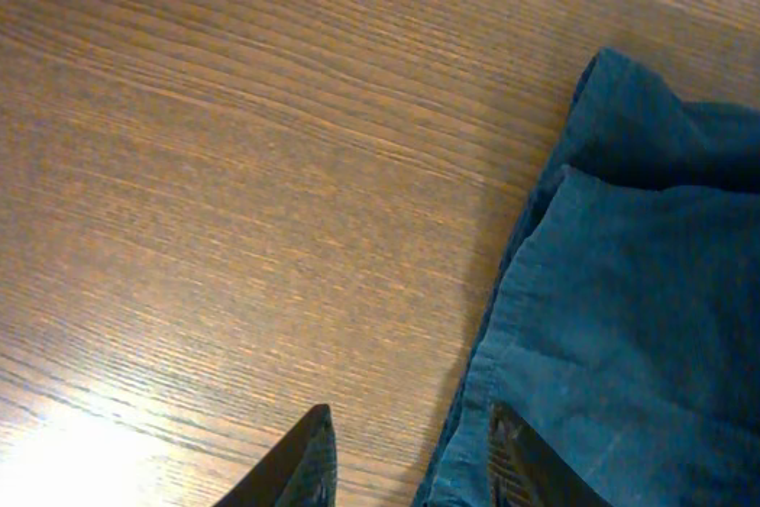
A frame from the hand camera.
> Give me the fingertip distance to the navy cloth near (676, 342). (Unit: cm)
18.3 centimetres from the fingertips.
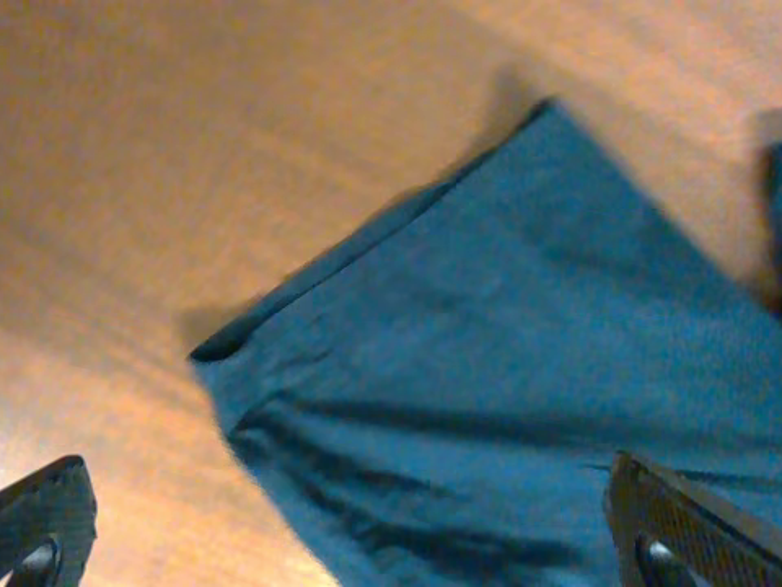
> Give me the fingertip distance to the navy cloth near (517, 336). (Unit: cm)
23.9 centimetres from the fingertips.
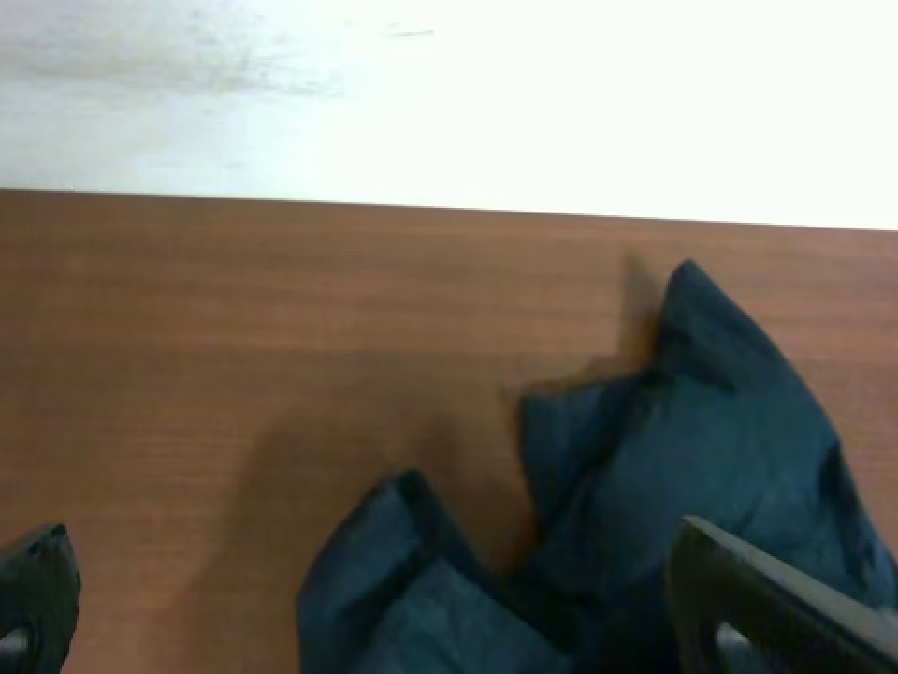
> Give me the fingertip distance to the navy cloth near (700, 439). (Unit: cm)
40.7 centimetres from the fingertips.
